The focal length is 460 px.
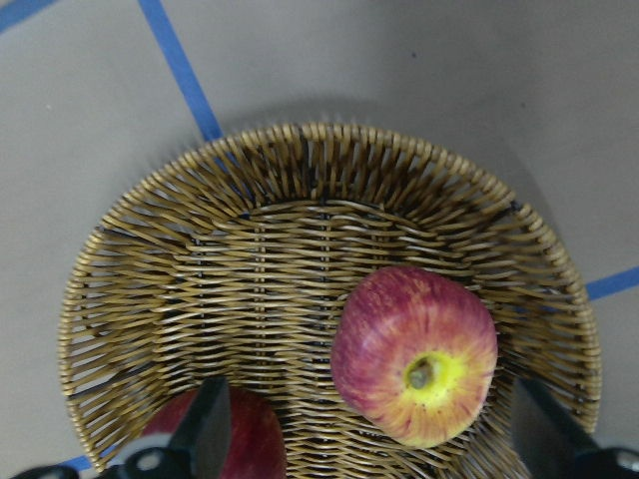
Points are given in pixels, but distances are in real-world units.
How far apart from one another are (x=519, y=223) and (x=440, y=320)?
0.055 meters

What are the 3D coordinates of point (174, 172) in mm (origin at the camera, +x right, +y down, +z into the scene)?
(-60, -28, 189)

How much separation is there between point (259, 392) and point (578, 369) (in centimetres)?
15.9

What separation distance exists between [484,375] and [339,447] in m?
0.119

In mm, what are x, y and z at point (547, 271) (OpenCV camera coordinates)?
(95, 13, 195)

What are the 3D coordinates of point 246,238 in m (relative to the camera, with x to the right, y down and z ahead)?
(-0.038, -0.002, 0.233)

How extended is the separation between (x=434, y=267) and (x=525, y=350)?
0.060 meters

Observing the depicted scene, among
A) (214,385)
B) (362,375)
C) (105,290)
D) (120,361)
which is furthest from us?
(120,361)

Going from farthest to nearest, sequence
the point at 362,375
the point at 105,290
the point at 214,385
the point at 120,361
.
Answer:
the point at 120,361, the point at 105,290, the point at 362,375, the point at 214,385

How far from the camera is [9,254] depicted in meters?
0.250

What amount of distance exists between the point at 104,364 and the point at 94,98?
0.133 metres

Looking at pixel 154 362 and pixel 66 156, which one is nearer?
pixel 66 156

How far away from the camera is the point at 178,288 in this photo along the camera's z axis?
0.242 meters

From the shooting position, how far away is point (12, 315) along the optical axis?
25.9 centimetres

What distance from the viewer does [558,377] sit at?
21.9 cm

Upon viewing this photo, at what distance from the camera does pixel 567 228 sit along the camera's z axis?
8.92 inches

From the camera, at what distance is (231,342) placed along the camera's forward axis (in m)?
0.249

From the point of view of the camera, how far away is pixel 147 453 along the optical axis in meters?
0.103

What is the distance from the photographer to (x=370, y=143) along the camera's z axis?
18.1 centimetres

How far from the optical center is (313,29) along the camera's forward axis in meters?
0.210

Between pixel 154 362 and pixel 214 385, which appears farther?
pixel 154 362

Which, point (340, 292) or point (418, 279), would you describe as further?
point (340, 292)

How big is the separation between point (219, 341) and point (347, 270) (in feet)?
0.266
